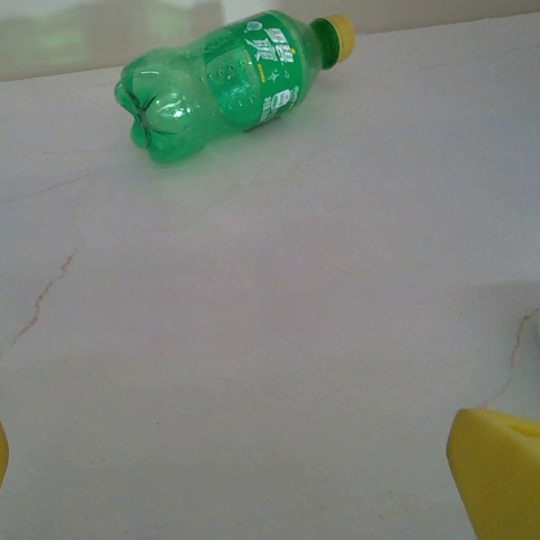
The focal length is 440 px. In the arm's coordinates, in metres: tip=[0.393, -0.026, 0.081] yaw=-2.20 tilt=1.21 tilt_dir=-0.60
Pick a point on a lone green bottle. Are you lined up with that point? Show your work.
Lone green bottle: at (228, 82)
Spot straight below the gripper: (238, 518)
Offset right in the picture ~ 0.003 m
Offset up in the picture ~ 0.206 m
Picture right, in the arm's axes = (cos(yaw), sin(yaw)) = (cos(-2.20), sin(-2.20)) = (-0.589, -0.808)
Picture up, in the arm's axes = (-sin(yaw), cos(yaw)) = (0.808, -0.589)
Move = offset right * picture right + offset up * picture up = 0.003 * (-0.589, -0.808) + 0.206 * (0.808, -0.589) = (0.165, -0.124) m
Goal = tip + move = (0.393, -0.026) + (0.165, -0.124) = (0.558, -0.150) m
Length of the move = sqrt(0.165**2 + (-0.124)**2) = 0.206 m
Lined up (within 0.02 m)? 0.206 >= 0.02, so no
